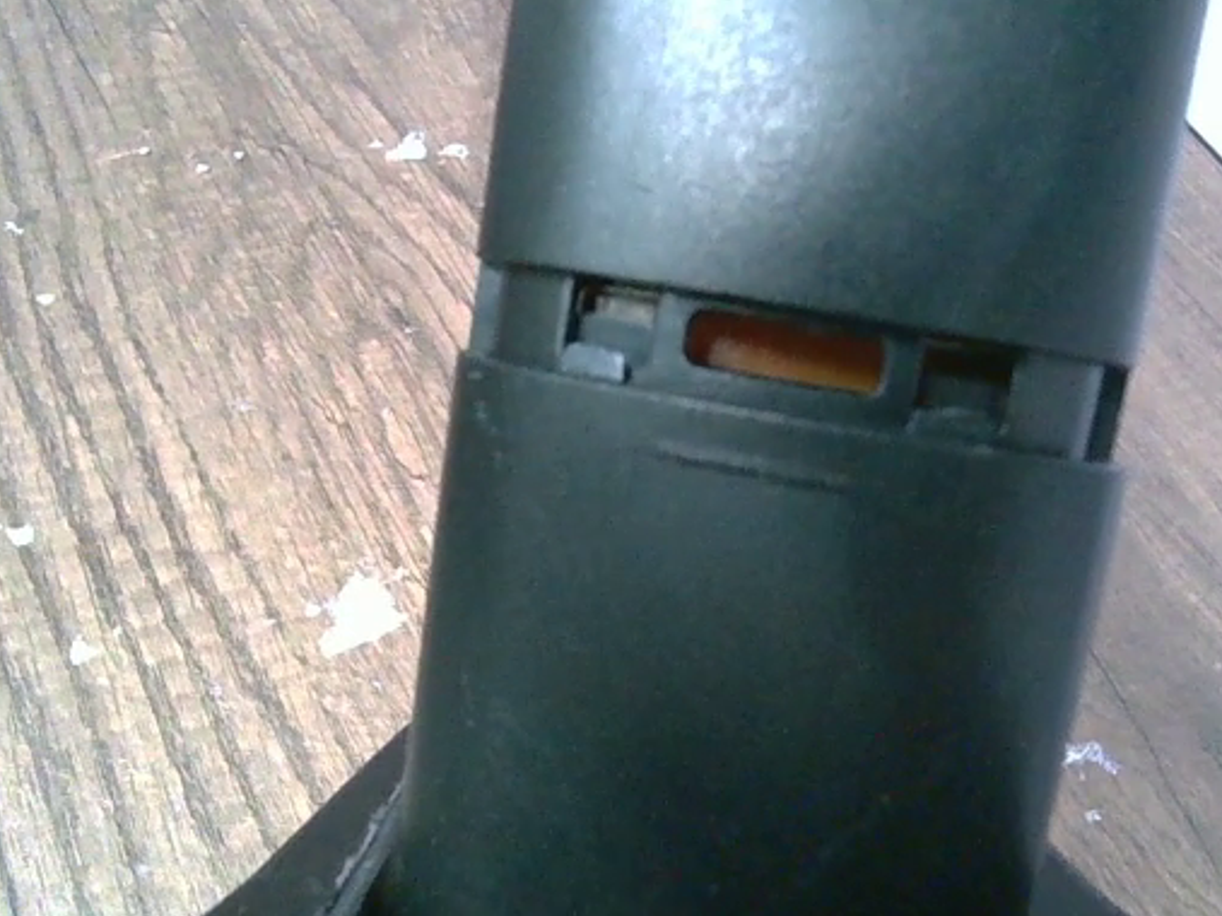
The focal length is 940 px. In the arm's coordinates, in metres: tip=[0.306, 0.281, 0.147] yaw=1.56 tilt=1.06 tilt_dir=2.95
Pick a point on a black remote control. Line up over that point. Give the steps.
Black remote control: at (799, 471)
Going straight down, the gripper lands at: (712, 783)
Offset right in the image ≈ -0.011 m, ignoring height (the point only appears right of the landing spot because of the viewpoint)
Offset up in the image ≈ 0.005 m
Image right, in the arm's axes = (cos(yaw), sin(yaw)) = (cos(1.56), sin(1.56)) = (0.011, 1.000)
Image up, in the arm's axes = (-sin(yaw), cos(yaw)) = (-1.000, 0.011)
Move = offset right · image right + offset up · image up = -0.011 · (0.011, 1.000) + 0.005 · (-1.000, 0.011) = (-0.005, -0.011) m
Goal = tip + move = (0.306, 0.281) + (-0.005, -0.011) = (0.301, 0.270) m
Distance to move = √((-0.005)² + (-0.011)²) = 0.012 m
Already lined up (within 0.02 m)? 0.012 < 0.02, so yes
